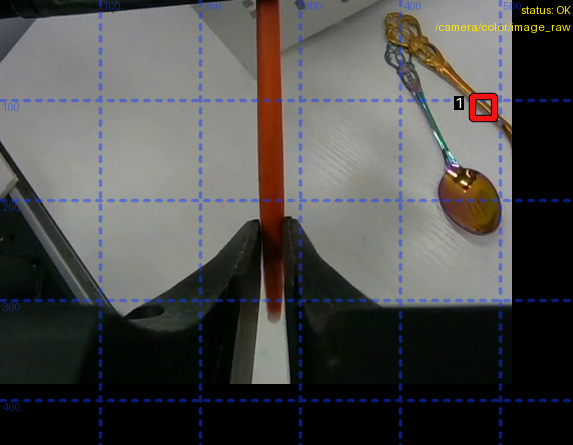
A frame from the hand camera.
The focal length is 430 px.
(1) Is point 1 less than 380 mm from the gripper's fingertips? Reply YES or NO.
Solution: YES
